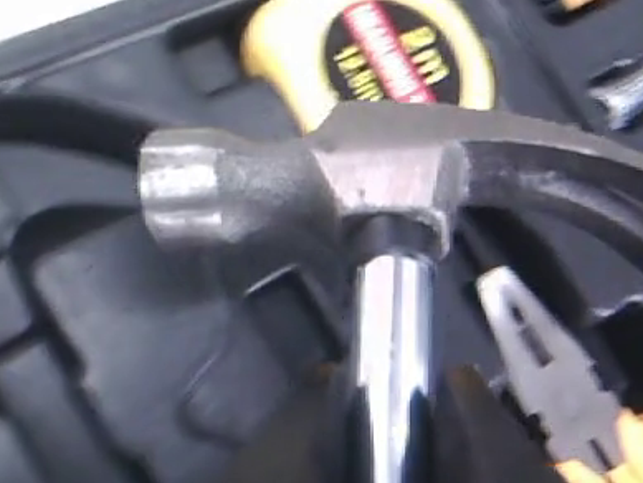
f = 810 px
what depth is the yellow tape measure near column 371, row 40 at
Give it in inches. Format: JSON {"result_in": 8.2}
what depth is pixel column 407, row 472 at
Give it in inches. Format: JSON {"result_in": 4.0}
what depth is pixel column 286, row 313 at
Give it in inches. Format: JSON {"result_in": 7.7}
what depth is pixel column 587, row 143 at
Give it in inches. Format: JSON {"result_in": 5.3}
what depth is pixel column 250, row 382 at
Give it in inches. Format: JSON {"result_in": 7.4}
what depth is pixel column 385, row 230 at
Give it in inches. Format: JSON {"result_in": 4.7}
